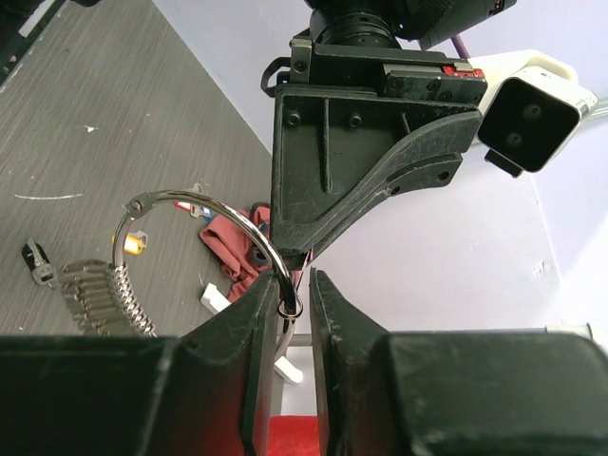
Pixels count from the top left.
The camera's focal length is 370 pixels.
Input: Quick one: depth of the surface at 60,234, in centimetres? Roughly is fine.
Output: approximately 44 centimetres
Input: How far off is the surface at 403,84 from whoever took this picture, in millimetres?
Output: approximately 171 millimetres
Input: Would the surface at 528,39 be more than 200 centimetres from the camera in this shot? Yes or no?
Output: no
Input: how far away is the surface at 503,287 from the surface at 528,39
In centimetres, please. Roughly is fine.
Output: approximately 49 centimetres
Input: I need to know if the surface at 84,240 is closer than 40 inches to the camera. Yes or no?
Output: yes
